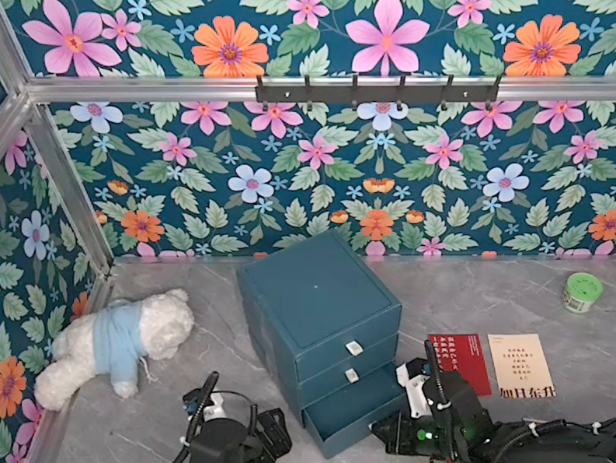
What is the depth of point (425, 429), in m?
0.826
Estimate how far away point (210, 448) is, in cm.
66.0
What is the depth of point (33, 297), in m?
1.023
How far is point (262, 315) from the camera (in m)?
0.864
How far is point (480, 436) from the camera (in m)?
0.760
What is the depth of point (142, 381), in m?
1.034
